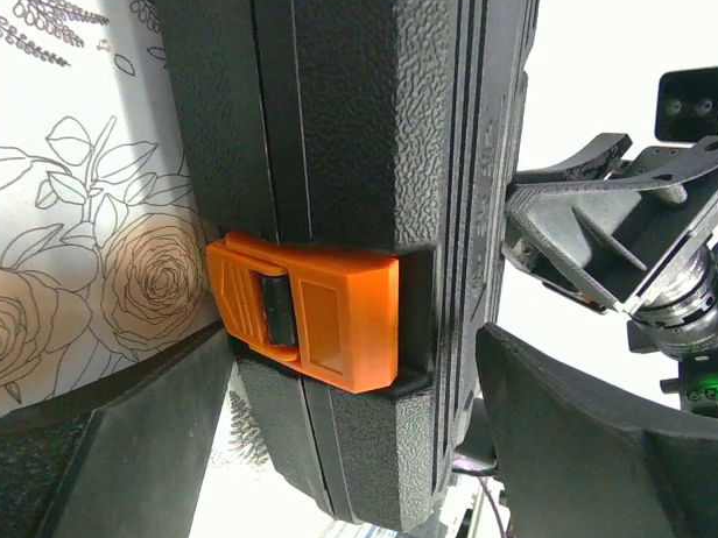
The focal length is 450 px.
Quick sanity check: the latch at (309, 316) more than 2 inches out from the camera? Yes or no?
Yes.
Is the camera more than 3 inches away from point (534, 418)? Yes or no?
Yes.
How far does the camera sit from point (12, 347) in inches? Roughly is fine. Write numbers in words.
Four inches.
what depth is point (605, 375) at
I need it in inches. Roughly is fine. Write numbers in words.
Twenty-eight inches.
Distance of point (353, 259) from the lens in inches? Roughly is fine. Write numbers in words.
Four inches.
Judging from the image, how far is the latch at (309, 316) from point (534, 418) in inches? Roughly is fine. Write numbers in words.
Two inches.
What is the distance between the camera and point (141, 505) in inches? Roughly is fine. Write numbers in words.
Three inches.
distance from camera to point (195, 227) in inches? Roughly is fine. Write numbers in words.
Five inches.
